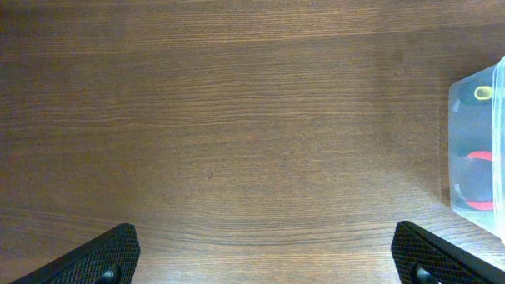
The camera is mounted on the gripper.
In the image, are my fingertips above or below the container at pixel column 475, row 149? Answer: Below.
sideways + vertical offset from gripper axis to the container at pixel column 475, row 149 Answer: Right 226 mm / down 64 mm.
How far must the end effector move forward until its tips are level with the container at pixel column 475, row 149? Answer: 187 mm.
